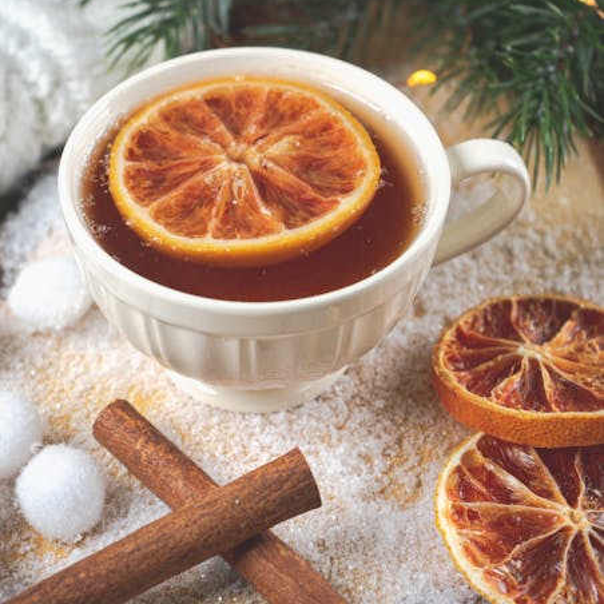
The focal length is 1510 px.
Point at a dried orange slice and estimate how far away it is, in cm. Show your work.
Location: (241, 170)
Edges: (110, 175), (377, 167)
Span in the image = sqrt((377 - 110)^2 + (175 - 167)^2) = 267 px
True span ≈ 6.4 cm
Distance from the camera = focal length * true span / span in the image = 1510 * 6.4 / 267 = 36.2 cm
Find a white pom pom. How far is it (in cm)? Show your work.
Location: (62, 492)
Edges: (58, 444), (66, 540)
Span in the image = sqrt((66 - 58)^2 + (540 - 444)^2) = 96 px
True span ≈ 2.2 cm
Distance from the camera = focal length * true span / span in the image = 1510 * 2.2 / 96 = 34.6 cm
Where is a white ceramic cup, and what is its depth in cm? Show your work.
Location: (283, 328)
Edges: (103, 312), (520, 159)
Span in the image = sqrt((520 - 103)^2 + (312 - 159)^2) = 444 px
True span ≈ 10.1 cm
Distance from the camera = focal length * true span / span in the image = 1510 * 10.1 / 444 = 34.3 cm
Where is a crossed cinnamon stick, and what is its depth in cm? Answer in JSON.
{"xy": [171, 556], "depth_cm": 33.3}
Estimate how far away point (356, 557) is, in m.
0.347
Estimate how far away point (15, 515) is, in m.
0.356
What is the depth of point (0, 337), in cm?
39.6
